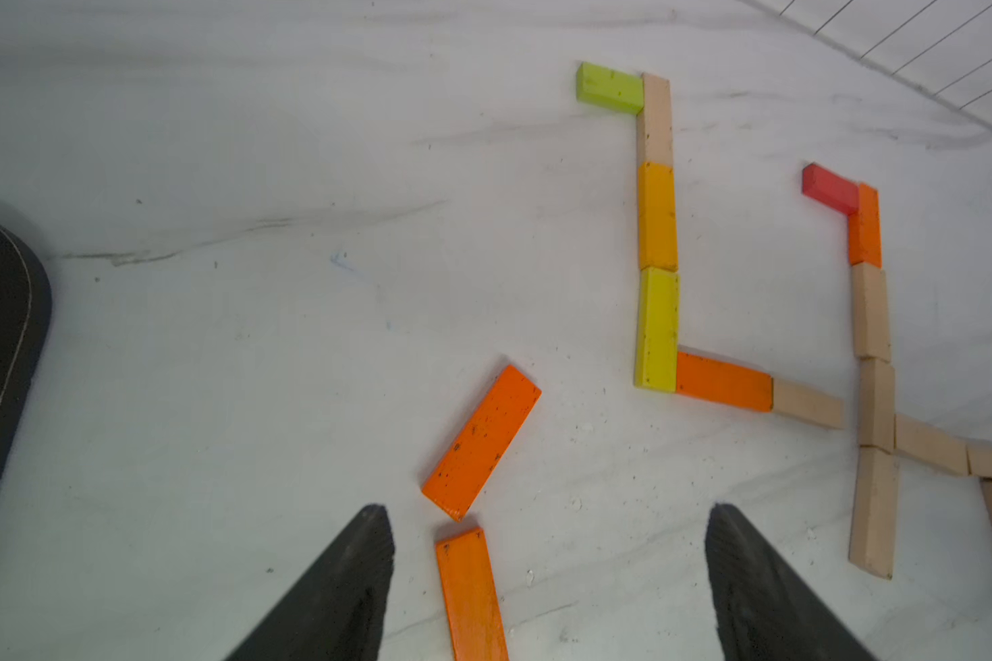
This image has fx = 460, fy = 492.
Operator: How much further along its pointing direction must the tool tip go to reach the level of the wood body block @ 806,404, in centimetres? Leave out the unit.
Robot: 22.6
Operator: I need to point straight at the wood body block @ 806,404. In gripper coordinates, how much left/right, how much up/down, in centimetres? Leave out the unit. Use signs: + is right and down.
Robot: [22.1, 17.6]
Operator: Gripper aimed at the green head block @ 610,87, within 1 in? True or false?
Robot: False
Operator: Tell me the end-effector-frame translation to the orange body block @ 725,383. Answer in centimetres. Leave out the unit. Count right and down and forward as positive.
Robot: [14.6, 14.8, 21.7]
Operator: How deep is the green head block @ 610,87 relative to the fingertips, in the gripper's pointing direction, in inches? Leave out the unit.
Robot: 14.1
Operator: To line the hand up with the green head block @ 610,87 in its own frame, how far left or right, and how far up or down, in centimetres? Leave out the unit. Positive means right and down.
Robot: [6.4, -4.0]
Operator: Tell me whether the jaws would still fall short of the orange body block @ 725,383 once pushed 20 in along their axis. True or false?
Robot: False
